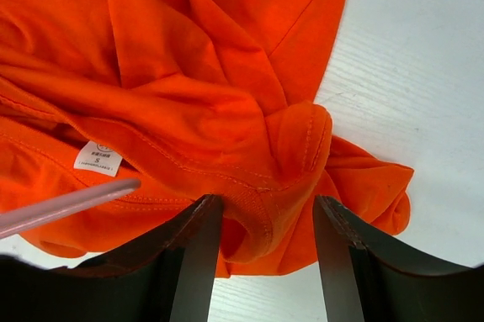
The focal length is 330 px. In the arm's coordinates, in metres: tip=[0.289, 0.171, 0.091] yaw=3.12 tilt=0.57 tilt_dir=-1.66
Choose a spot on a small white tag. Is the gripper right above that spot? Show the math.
Small white tag: pixel (96, 157)
Where the gripper would land: (266, 202)
Gap right in the image ≈ -0.095 m
Gap up in the image ≈ 0.009 m
Image right, in the arm's axes = (cos(yaw), sin(yaw)) = (cos(3.12), sin(3.12)) = (-1.000, 0.022)
Image up, in the arm's axes = (-sin(yaw), cos(yaw)) = (-0.022, -1.000)
Move = gap right × image right + gap up × image up = -0.095 × (-1.000, 0.022) + 0.009 × (-0.022, -1.000) = (0.095, -0.011) m
New position = tip + move = (0.289, 0.171) + (0.095, -0.011) = (0.384, 0.160) m
Distance to move = √(0.095² + (-0.011)²) = 0.096 m
Lined up (within 0.02 m)? 0.096 ≥ 0.02, so no
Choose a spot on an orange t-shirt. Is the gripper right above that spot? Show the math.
Orange t-shirt: pixel (183, 62)
Where the gripper would land: (266, 202)
Gap right in the image ≈ -0.044 m
Gap up in the image ≈ 0.060 m
Image right, in the arm's axes = (cos(yaw), sin(yaw)) = (cos(3.12), sin(3.12)) = (-1.000, 0.022)
Image up, in the arm's axes = (-sin(yaw), cos(yaw)) = (-0.022, -1.000)
Move = gap right × image right + gap up × image up = -0.044 × (-1.000, 0.022) + 0.060 × (-0.022, -1.000) = (0.043, -0.061) m
New position = tip + move = (0.289, 0.171) + (0.043, -0.061) = (0.332, 0.110) m
Distance to move = √(0.043² + (-0.061)²) = 0.075 m
Lined up (within 0.02 m)? 0.075 ≥ 0.02, so no
